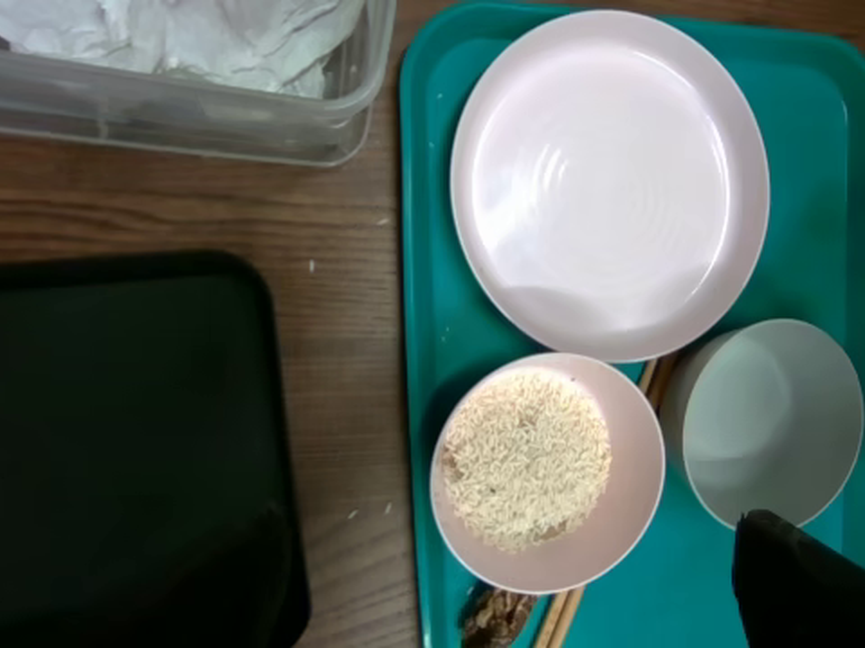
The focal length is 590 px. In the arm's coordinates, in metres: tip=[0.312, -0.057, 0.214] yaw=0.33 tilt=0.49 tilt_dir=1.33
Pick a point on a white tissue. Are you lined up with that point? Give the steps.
White tissue: at (249, 44)
Where the gripper would land: (391, 369)
Offset right in the image ≈ -0.064 m
Offset up in the image ≈ 0.146 m
Image right, in the arm's axes = (cos(yaw), sin(yaw)) = (cos(0.33), sin(0.33)) = (0.946, 0.324)
Image up, in the arm's axes = (-sin(yaw), cos(yaw)) = (-0.324, 0.946)
Move = offset right × image right + offset up × image up = -0.064 × (0.946, 0.324) + 0.146 × (-0.324, 0.946) = (-0.108, 0.117) m
Goal = tip + move = (0.312, -0.057) + (-0.108, 0.117) = (0.204, 0.060) m
Distance to move = √((-0.108)² + 0.117²) = 0.159 m
Lined up (within 0.02 m)? 0.159 ≥ 0.02, so no
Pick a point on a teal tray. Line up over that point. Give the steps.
Teal tray: at (662, 602)
Where the gripper would land: (391, 369)
Offset right in the image ≈ 0.165 m
Offset up in the image ≈ -0.148 m
Image right, in the arm's axes = (cos(yaw), sin(yaw)) = (cos(0.33), sin(0.33)) = (0.946, 0.324)
Image up, in the arm's axes = (-sin(yaw), cos(yaw)) = (-0.324, 0.946)
Move = offset right × image right + offset up × image up = 0.165 × (0.946, 0.324) + (-0.148) × (-0.324, 0.946) = (0.204, -0.087) m
Goal = tip + move = (0.312, -0.057) + (0.204, -0.087) = (0.516, -0.144) m
Distance to move = √(0.204² + (-0.087)²) = 0.222 m
Already lined up (within 0.02 m)? 0.222 ≥ 0.02, so no
